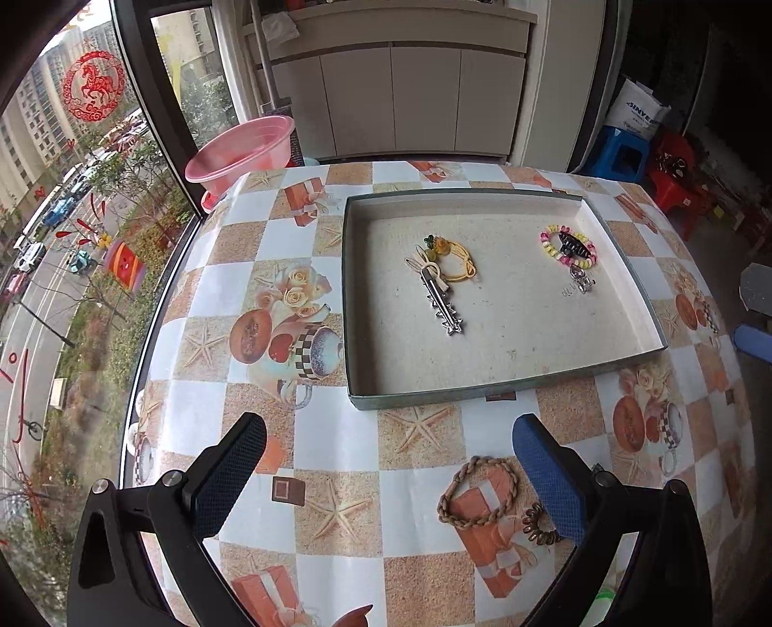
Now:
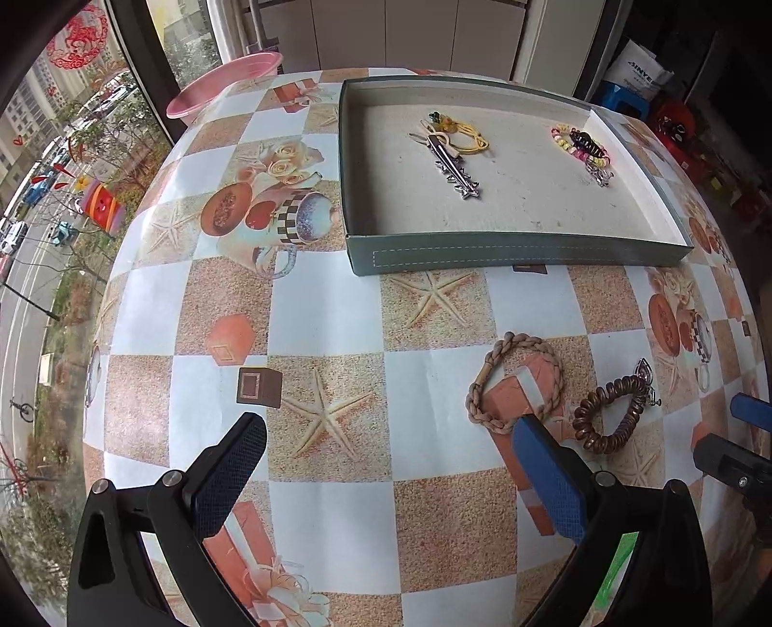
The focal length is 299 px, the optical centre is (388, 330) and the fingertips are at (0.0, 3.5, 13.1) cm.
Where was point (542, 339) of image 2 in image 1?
[503, 459]
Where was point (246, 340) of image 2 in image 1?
[277, 456]
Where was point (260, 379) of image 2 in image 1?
[289, 485]
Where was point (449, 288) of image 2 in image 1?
[431, 420]
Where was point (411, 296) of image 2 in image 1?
[401, 427]
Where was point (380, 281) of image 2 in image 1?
[377, 415]
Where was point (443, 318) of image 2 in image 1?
[424, 444]
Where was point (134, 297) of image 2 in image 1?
[178, 408]
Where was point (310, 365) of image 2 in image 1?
[325, 477]
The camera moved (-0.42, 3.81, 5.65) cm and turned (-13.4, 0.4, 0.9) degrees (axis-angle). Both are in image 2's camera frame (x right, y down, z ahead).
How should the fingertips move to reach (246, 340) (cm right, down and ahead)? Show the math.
Match in image 1: (277, 456)
Lens distortion: too large to triangulate
Estimated depth ≈ 14.1 cm
Right of the camera ≈ -7.3 cm
Down from the camera ≈ 0.5 cm
From the fingertips = (right, down, depth) − fingertips = (-7.3, 0.5, 14.1) − (0.0, 3.5, 13.1) = (-7.3, -3.0, 1.0) cm
Would closing now pinch that exact spot? no
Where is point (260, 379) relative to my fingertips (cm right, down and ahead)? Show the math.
Match in image 1: (289, 485)
Lens distortion: too large to triangulate
Estimated depth ≈ 13.7 cm
Right of the camera ≈ -6.3 cm
Down from the camera ≈ 2.4 cm
From the fingertips = (right, down, depth) − fingertips = (-6.3, 2.4, 13.7) − (0.0, 3.5, 13.1) = (-6.3, -1.1, 0.6) cm
Would closing now pinch that exact spot? no
